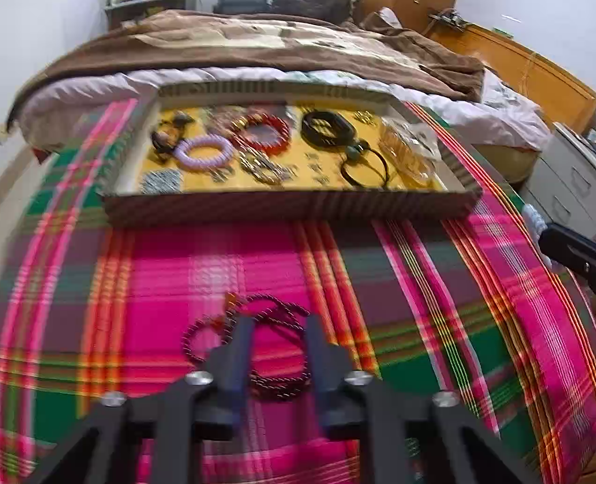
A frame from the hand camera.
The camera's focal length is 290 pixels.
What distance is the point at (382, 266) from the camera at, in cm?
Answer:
20.2
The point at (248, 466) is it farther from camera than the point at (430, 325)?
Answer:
No
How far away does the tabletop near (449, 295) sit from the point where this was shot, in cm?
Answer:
19.3
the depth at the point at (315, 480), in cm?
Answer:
10.5
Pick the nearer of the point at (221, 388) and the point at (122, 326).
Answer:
point at (221, 388)
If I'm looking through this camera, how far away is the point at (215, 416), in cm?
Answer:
6.3
